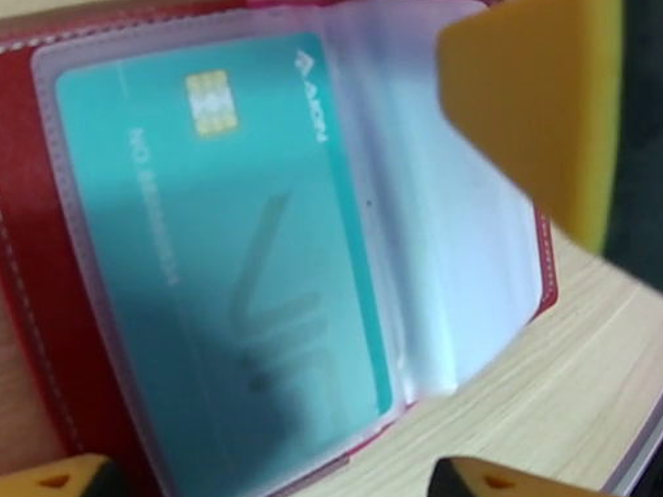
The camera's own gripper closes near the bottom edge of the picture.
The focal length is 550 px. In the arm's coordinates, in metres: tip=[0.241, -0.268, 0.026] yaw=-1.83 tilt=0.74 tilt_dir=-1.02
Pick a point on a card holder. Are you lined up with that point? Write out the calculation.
Card holder: pixel (8, 198)
Spot straight below the gripper: (248, 463)
Offset right in the image ≈ -0.042 m
Offset up in the image ≈ 0.050 m
Image right, in the arm's axes = (cos(yaw), sin(yaw)) = (cos(-1.83), sin(-1.83)) = (-0.256, -0.967)
Image up, in the arm's axes = (-sin(yaw), cos(yaw)) = (0.967, -0.256)
Move = offset right × image right + offset up × image up = -0.042 × (-0.256, -0.967) + 0.050 × (0.967, -0.256) = (0.059, 0.028) m
Goal = tip + move = (0.241, -0.268) + (0.059, 0.028) = (0.300, -0.240) m
Length of the move = √(0.059² + 0.028²) = 0.065 m
Lined up (within 0.02 m)? 0.065 ≥ 0.02, so no
